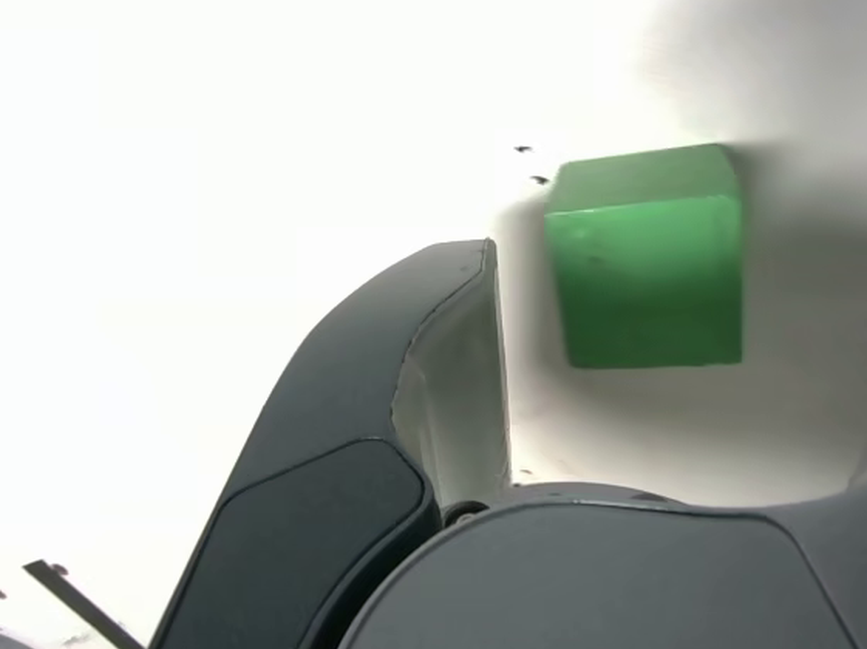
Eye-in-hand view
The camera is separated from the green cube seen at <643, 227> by 12 centimeters.
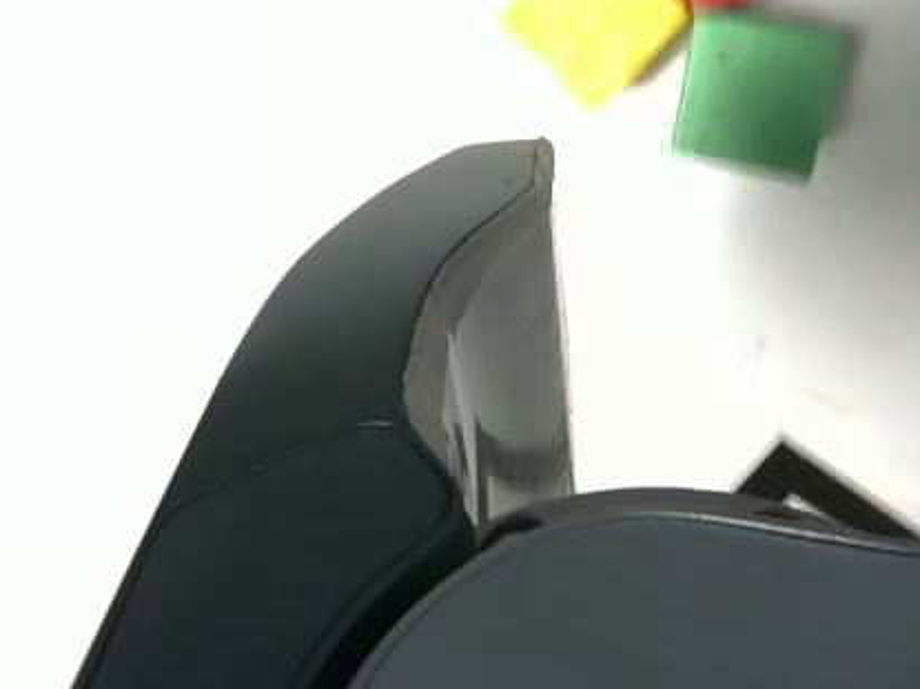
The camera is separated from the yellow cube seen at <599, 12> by 24 centimeters.
